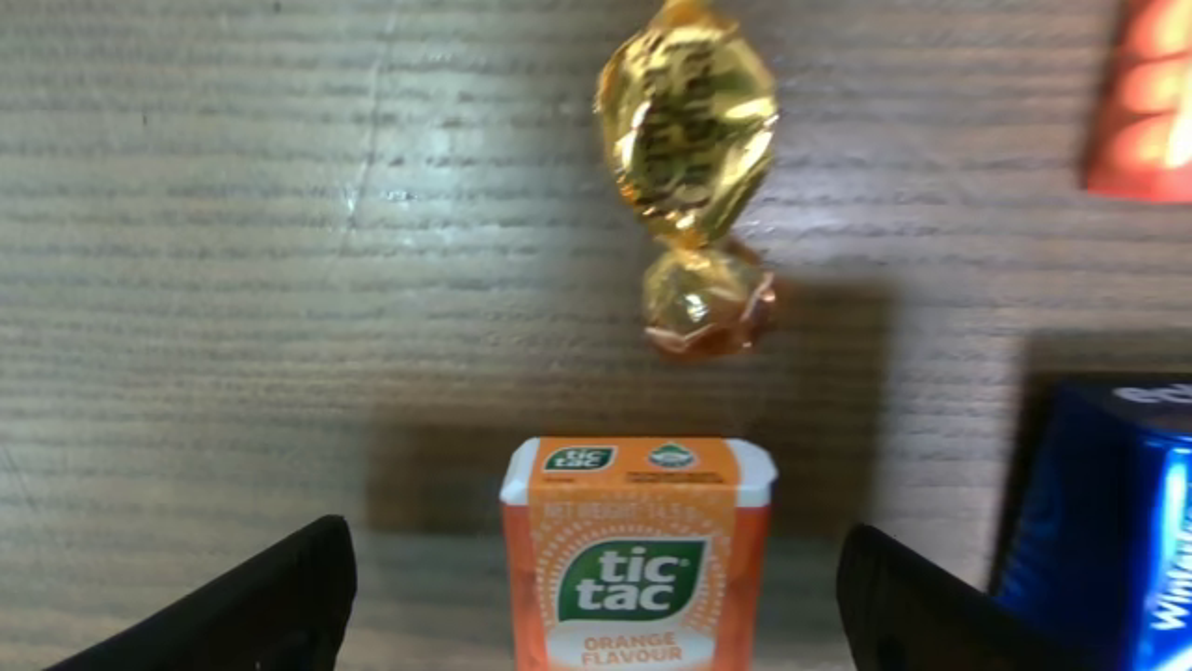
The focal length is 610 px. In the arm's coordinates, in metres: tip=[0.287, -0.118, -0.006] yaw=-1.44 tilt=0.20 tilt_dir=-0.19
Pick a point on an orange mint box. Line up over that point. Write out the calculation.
Orange mint box: at (636, 556)
Where the gripper would land: (584, 560)
Error right in the image ~ 0.007 m
Error up in the image ~ 0.008 m
Image right, in the arm's axes = (cos(yaw), sin(yaw)) = (cos(-1.44), sin(-1.44)) = (0.130, -0.991)
Image up, in the arm's axes = (-sin(yaw), cos(yaw)) = (0.991, 0.130)
Move = error right * image right + error up * image up = 0.007 * (0.130, -0.991) + 0.008 * (0.991, 0.130) = (0.009, -0.006) m
New position = tip + move = (0.287, -0.118) + (0.009, -0.006) = (0.296, -0.124) m
Distance to move = sqrt(0.009**2 + (-0.006)**2) = 0.011 m
Lined up to begin with (within 0.02 m)? 0.011 < 0.02, so yes
